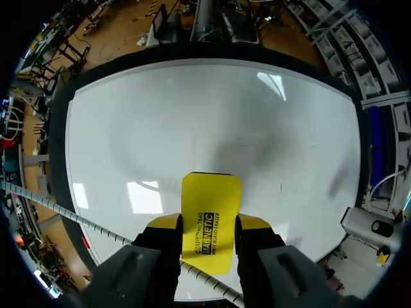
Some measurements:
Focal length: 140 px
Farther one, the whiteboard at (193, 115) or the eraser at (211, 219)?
The whiteboard.
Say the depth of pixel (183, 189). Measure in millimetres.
Around 98 millimetres.
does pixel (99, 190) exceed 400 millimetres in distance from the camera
Nope.
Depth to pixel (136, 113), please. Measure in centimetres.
Around 19.2 centimetres.
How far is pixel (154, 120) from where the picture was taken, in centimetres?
Around 19.6 centimetres.
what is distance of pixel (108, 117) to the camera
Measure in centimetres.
Around 18.7 centimetres.
